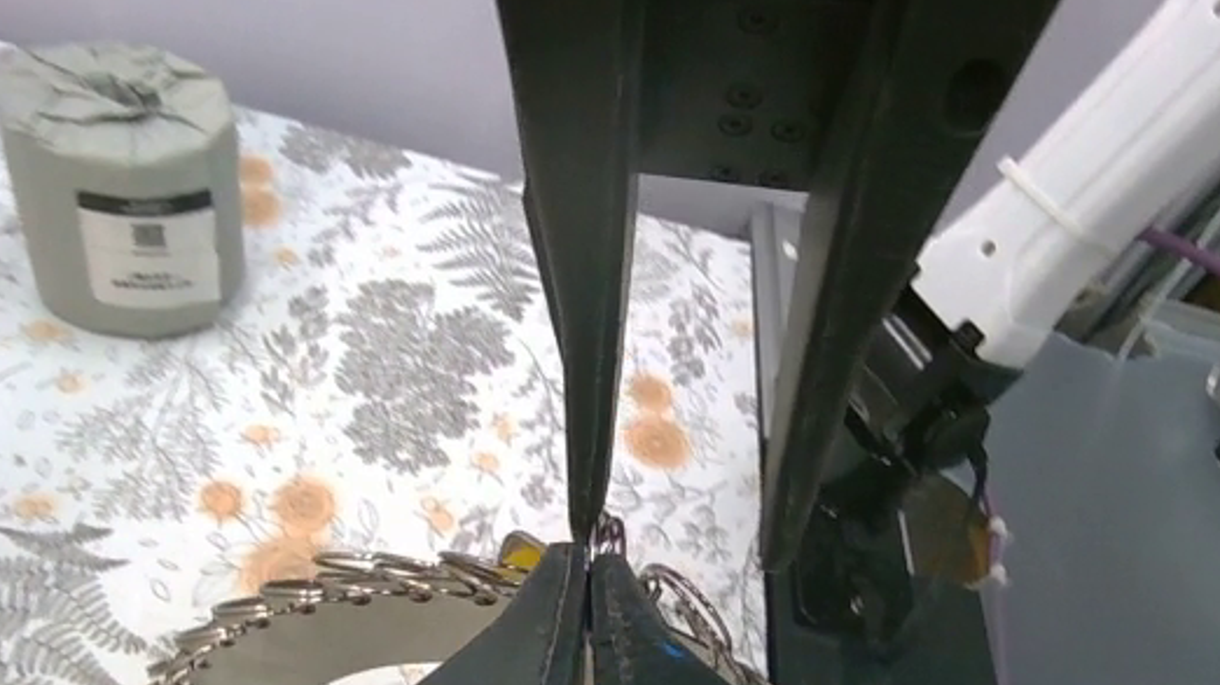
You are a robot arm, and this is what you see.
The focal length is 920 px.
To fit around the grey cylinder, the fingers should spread 104 mm.
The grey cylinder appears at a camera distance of 427 mm.
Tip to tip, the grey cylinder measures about 149 mm.
